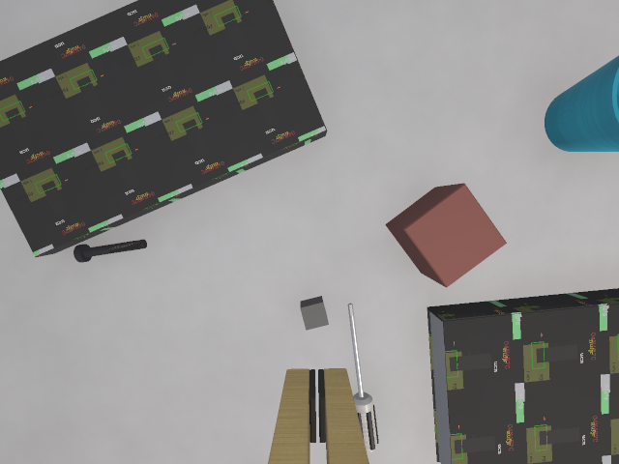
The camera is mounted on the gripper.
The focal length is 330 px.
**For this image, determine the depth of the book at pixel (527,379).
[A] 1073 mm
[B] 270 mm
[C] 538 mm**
[B] 270 mm

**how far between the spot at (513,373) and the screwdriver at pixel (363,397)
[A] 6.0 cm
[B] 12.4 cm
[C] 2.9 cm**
[B] 12.4 cm

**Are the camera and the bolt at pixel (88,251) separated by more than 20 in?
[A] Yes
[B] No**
[B] No

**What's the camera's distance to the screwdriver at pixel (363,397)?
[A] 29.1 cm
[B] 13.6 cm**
[A] 29.1 cm

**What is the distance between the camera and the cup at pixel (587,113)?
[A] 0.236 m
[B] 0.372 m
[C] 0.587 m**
[A] 0.236 m

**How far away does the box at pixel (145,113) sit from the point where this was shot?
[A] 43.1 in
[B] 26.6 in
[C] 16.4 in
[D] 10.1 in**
[D] 10.1 in

